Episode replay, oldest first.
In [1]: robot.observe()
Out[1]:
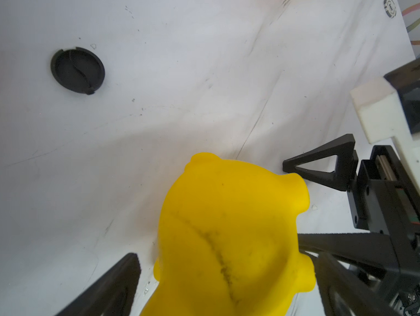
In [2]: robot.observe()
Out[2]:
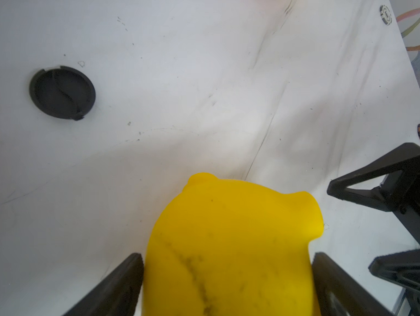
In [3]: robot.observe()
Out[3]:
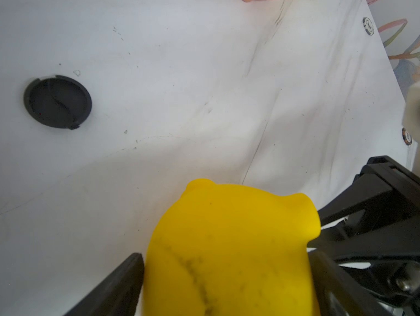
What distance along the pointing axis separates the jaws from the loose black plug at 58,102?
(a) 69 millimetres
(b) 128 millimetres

a

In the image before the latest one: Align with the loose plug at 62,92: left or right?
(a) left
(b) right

a

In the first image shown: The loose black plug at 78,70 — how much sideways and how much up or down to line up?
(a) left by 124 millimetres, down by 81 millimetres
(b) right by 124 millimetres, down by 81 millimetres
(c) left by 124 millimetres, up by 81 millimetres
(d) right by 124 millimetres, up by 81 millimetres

c

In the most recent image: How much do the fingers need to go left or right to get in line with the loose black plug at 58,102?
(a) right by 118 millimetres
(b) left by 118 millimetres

b

